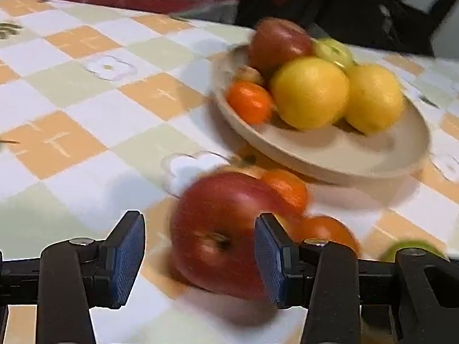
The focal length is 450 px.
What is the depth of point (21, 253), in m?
0.22
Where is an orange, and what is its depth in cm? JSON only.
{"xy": [251, 103], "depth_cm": 33.5}
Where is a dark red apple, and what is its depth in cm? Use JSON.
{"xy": [214, 215], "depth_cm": 20.3}
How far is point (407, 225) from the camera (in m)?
0.29
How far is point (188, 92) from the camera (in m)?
0.38
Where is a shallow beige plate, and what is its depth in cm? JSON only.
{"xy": [337, 154], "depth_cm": 34.2}
